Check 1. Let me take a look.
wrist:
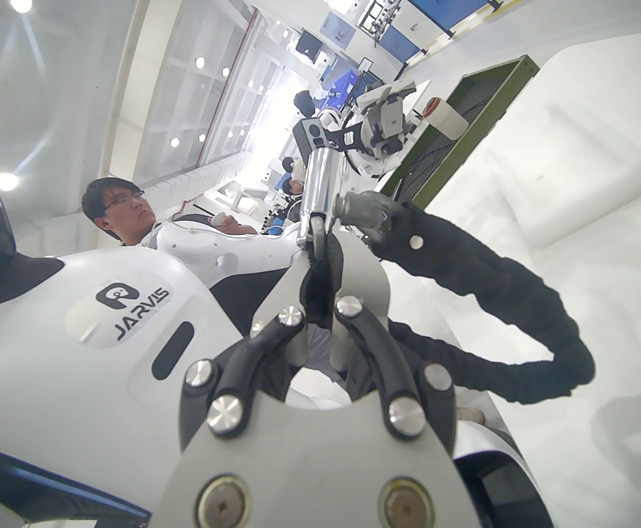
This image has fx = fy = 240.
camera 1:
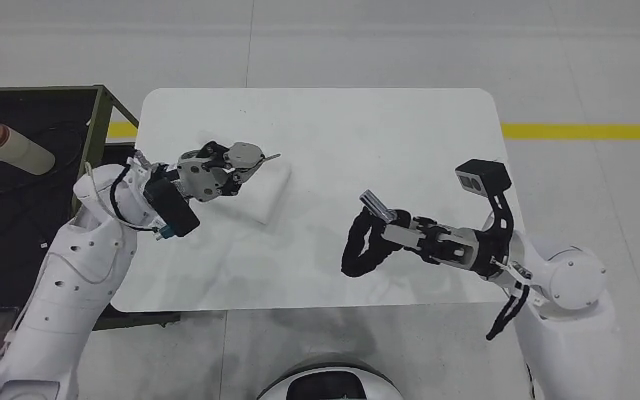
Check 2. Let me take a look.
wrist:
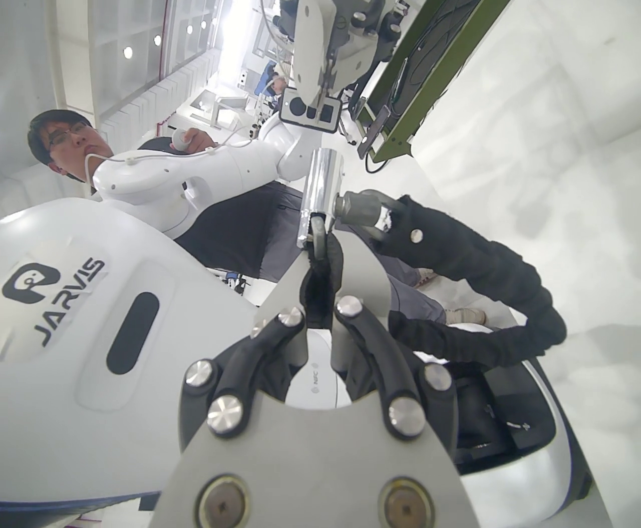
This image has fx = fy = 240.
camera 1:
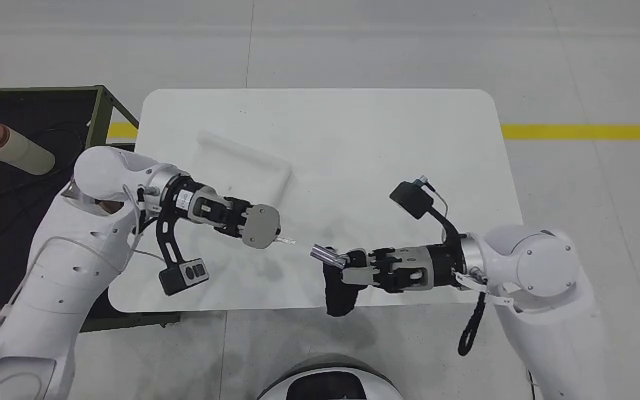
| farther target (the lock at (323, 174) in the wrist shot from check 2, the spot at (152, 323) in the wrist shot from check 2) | spot at (152, 323) in the wrist shot from check 2 |
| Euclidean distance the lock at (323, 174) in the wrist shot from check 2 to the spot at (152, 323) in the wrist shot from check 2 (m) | 0.20 |
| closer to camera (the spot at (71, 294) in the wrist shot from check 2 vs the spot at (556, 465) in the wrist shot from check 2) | spot at (71, 294) in the wrist shot from check 2 |
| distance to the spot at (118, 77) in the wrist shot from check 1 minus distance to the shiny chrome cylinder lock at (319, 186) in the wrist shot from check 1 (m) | 3.54 |
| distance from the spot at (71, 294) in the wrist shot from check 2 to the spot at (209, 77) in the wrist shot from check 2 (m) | 7.67 |
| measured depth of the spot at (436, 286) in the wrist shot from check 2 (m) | 1.32 |
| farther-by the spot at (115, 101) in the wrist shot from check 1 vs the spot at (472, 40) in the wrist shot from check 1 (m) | 0.94 |
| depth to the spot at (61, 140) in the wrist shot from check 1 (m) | 3.23 |
